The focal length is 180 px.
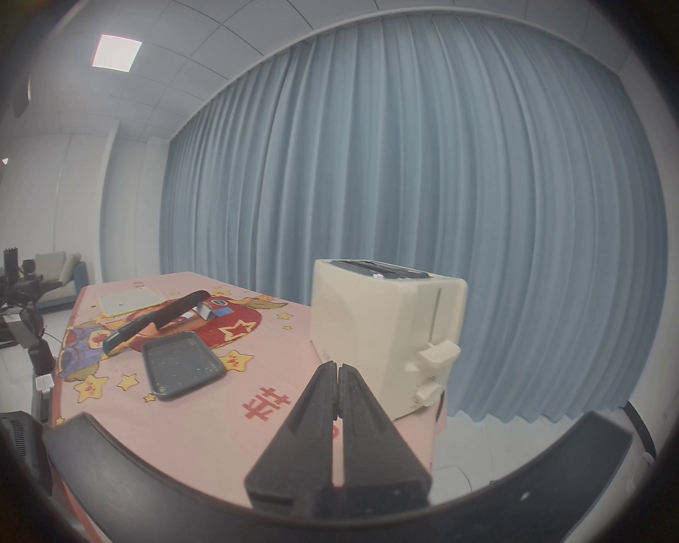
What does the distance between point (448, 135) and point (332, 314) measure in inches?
40.97

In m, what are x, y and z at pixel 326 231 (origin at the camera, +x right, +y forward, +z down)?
(-0.071, 1.025, -0.222)

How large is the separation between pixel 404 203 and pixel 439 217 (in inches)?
7.42

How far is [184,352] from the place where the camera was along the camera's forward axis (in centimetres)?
23.3

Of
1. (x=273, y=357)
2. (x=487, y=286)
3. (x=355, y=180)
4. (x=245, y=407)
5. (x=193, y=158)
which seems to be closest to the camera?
(x=245, y=407)

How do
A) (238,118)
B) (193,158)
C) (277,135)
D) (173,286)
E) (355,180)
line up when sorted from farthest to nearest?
(193,158) → (238,118) → (277,135) → (355,180) → (173,286)

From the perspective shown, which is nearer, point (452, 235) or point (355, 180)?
point (452, 235)

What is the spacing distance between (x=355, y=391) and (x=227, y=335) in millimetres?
349

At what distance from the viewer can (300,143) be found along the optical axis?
1.053m

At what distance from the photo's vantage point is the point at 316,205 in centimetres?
102.6

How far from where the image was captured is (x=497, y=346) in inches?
28.16

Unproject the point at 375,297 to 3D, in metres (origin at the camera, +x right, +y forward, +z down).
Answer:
(0.033, 0.165, 0.024)

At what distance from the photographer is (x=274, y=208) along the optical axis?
3.870 feet

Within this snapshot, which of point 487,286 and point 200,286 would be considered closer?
point 200,286

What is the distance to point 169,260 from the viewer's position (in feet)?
7.428

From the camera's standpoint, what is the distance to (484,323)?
0.726 metres

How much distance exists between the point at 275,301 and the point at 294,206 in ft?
2.536

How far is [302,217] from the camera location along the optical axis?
1.152 metres

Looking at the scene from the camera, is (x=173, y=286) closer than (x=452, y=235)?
Yes

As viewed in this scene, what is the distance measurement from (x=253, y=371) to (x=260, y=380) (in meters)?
0.026

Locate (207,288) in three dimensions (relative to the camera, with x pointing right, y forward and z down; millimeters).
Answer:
(-497, 602, 67)

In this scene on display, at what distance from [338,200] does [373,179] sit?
0.711 ft

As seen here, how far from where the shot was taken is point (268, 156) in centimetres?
111.5
